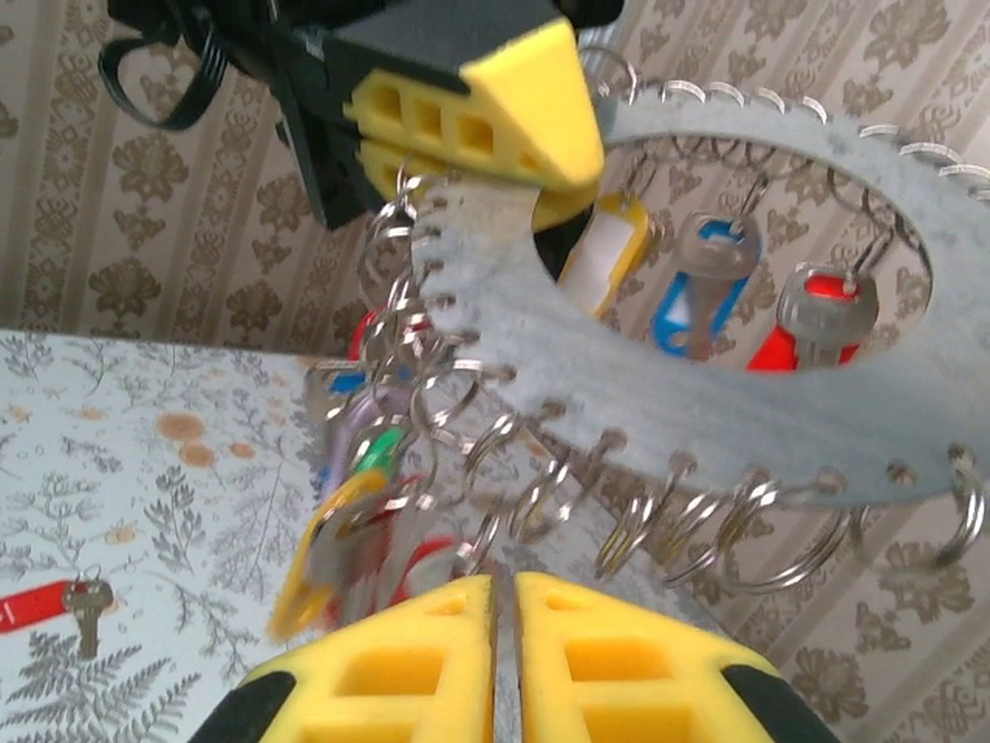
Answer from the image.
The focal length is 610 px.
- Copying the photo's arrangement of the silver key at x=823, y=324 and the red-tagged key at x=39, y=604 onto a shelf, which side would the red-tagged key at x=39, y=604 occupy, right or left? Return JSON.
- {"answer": "left"}
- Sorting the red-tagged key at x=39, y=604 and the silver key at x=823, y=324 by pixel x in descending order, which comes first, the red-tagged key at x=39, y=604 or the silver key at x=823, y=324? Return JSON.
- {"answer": "the silver key"}
